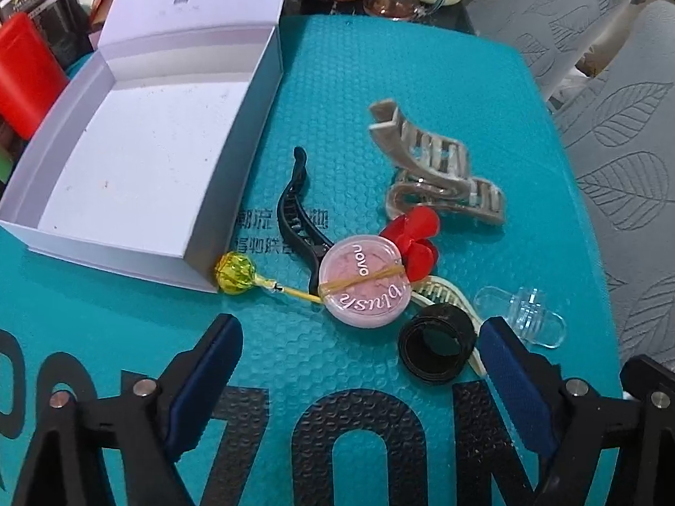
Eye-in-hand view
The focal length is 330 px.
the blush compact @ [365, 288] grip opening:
5.0 cm
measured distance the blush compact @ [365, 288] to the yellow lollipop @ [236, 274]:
7.8 cm
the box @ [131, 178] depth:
23.7 cm
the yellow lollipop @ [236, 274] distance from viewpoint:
18.9 cm
